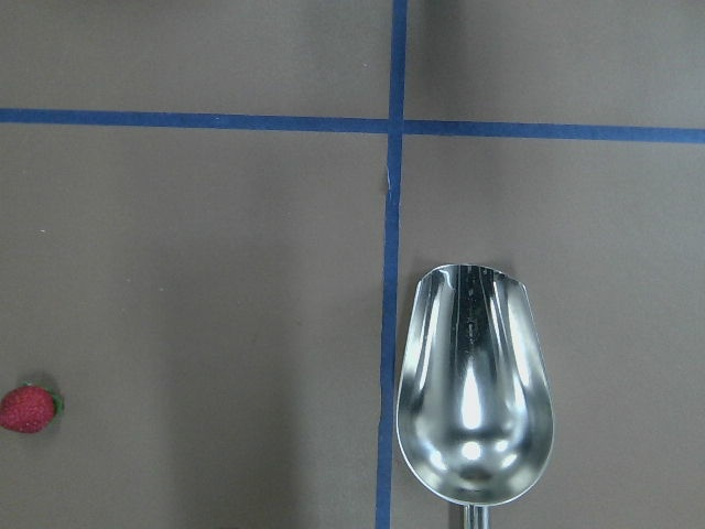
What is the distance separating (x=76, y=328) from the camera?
35.2 cm

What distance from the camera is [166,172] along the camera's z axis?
13.90 inches

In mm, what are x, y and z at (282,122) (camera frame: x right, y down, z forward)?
(-49, -97, 353)

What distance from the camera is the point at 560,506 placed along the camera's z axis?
352 mm

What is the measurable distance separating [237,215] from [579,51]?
26.4cm

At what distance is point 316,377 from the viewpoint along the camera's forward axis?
0.353 meters

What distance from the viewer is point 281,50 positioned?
354 millimetres

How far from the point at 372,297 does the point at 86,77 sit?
0.822 ft

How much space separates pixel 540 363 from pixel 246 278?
0.208 metres

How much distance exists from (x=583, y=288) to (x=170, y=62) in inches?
12.87

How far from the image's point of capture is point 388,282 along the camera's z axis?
35.3 centimetres

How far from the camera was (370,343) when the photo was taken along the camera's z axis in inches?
13.90

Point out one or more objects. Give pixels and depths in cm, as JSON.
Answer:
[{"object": "metal scoop", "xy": [474, 386], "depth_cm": 33.9}]

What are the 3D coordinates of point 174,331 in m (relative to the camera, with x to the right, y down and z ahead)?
(-0.124, 0.047, 0.353)

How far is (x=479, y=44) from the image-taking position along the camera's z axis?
354 mm
